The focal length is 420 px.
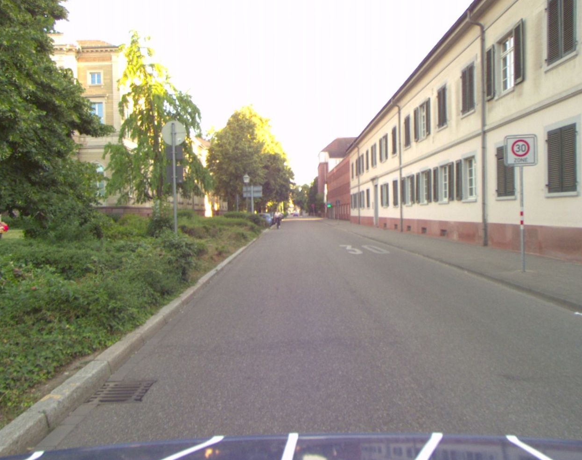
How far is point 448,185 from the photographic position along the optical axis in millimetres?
18856

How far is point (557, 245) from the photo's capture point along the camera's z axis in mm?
10813

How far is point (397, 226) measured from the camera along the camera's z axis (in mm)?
28190

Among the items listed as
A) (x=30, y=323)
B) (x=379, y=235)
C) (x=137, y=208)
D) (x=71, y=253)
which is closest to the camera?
(x=30, y=323)

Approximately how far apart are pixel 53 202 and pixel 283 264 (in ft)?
21.2

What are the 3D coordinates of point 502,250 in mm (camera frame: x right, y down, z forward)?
(6841, 646, 13704)

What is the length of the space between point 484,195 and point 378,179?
61.4 ft

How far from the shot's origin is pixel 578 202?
9.95 m

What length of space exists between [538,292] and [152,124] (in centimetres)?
4020

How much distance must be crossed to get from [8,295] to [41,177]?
4633 millimetres

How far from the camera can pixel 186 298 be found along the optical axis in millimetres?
8023

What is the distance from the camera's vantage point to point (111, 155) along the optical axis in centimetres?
4293

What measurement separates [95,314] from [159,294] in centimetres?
214

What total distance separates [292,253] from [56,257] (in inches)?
403

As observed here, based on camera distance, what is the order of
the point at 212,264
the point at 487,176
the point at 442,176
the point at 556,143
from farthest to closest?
the point at 442,176, the point at 487,176, the point at 212,264, the point at 556,143

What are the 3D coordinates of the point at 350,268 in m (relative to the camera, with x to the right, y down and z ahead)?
(1.70, 1.09, 12.25)

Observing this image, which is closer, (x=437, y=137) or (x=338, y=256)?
(x=338, y=256)

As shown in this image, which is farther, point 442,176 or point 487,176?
point 442,176

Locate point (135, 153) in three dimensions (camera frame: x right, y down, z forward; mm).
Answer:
(-14864, -7271, 40352)

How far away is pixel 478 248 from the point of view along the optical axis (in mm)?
15220

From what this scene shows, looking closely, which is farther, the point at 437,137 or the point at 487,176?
the point at 437,137

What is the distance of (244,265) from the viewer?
13.2 m

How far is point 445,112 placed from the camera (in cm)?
1863
